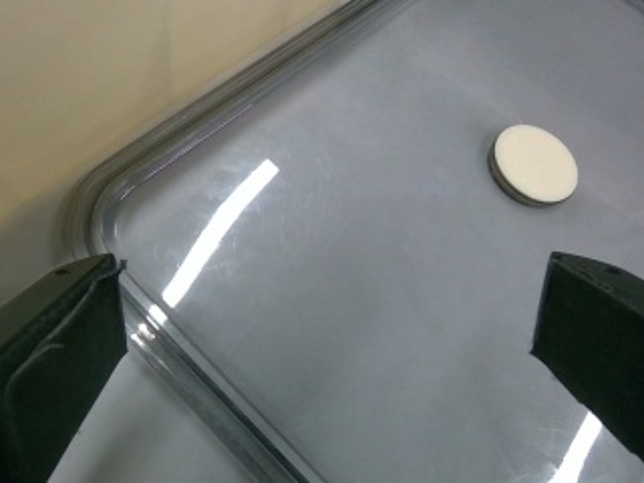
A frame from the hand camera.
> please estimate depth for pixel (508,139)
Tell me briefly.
It's 18.1 centimetres away.
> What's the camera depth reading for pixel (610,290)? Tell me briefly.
Roughly 7.5 centimetres from the viewpoint.
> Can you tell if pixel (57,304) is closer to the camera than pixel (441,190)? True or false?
true
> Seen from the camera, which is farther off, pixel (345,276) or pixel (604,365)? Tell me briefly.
That would be pixel (345,276).
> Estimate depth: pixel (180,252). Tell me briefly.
I'd say 13.3 centimetres.
